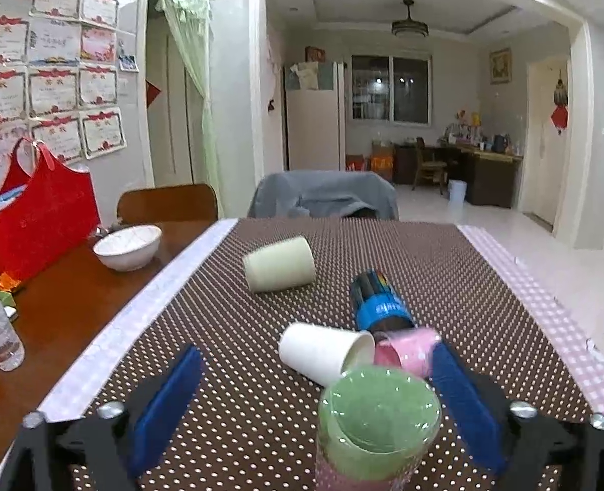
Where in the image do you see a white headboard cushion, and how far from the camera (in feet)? I can't answer that: there isn't a white headboard cushion in the photo.
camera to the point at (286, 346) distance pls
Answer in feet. The camera is 1.1 feet from the point at (286, 346).
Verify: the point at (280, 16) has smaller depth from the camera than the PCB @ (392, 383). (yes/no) I can't see the PCB here.
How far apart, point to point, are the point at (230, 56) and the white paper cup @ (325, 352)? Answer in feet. Just about 8.1 feet.
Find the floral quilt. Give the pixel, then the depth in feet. No floral quilt in view, so I can't say.
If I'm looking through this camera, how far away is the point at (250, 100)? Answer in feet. Approximately 7.2 feet.
